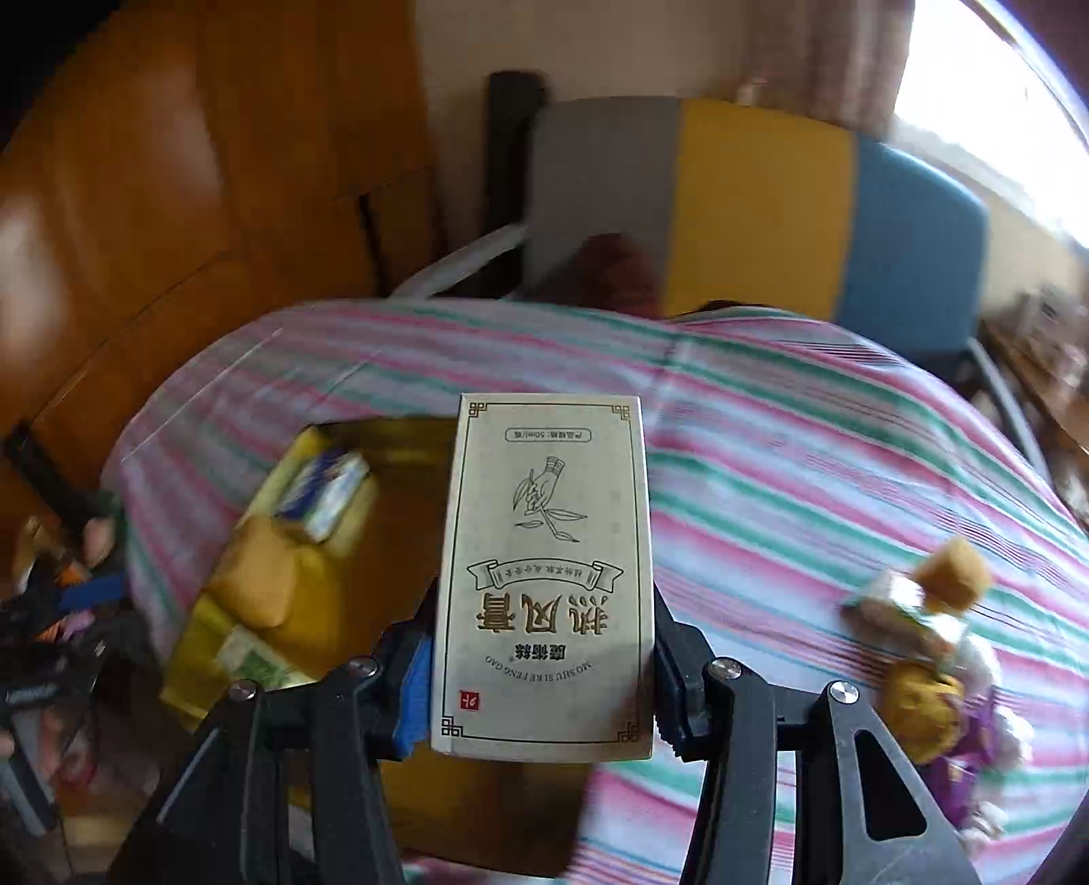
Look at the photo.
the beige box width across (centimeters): 5.1
